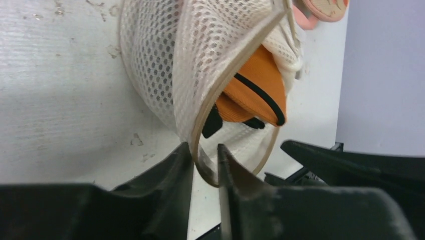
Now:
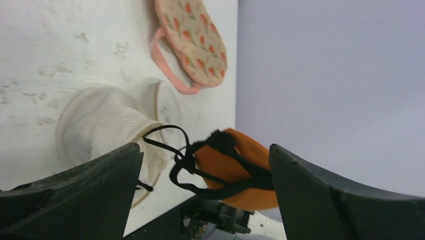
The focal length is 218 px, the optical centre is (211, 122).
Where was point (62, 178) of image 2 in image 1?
on the gripper
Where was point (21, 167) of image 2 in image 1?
[92, 122]
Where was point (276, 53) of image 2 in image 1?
out of view
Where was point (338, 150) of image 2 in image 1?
out of view
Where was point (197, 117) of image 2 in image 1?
[304, 69]
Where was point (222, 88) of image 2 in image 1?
[332, 31]
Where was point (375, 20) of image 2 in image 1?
out of view
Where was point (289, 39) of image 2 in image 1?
out of view
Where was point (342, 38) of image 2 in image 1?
out of view
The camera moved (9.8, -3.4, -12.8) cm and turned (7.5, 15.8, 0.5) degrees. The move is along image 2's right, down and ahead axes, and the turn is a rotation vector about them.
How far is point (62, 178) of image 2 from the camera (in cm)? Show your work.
In image 1: it moves with the camera, so can't triangulate
Depth by eye ≈ 8.3 cm
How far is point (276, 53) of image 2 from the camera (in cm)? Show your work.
In image 1: out of view, so can't triangulate
Depth by eye ≈ 79.6 cm
